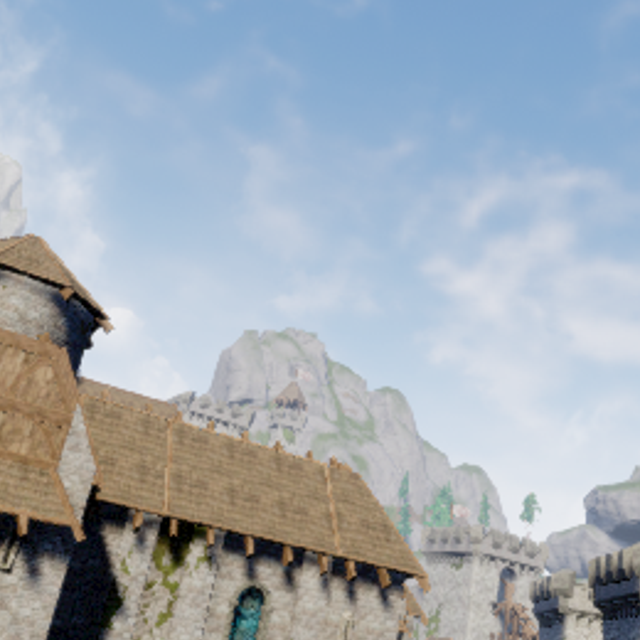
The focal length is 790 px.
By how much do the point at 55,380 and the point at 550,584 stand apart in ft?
196

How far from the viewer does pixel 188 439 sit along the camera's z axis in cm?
2649

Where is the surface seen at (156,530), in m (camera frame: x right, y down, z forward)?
(-4.81, 6.16, 23.90)

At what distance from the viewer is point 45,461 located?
66.3 ft

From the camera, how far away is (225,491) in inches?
1010

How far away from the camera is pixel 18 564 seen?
19.4 metres

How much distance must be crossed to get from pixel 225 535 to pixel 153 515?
7.99 feet

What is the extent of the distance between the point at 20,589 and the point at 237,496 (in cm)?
789

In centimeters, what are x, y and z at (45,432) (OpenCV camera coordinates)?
(-695, 280, 2046)

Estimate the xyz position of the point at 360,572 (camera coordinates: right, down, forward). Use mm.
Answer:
(1392, 8375, 26938)

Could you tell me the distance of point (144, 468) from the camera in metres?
24.6

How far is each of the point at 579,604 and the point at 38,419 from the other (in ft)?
193

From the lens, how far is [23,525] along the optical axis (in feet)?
61.7

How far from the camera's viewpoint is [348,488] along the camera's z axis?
94.2ft

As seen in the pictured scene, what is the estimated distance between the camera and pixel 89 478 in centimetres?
2060

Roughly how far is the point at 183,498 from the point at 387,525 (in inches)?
306

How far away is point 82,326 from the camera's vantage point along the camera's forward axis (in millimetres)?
25912

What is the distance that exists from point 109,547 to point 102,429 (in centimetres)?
360
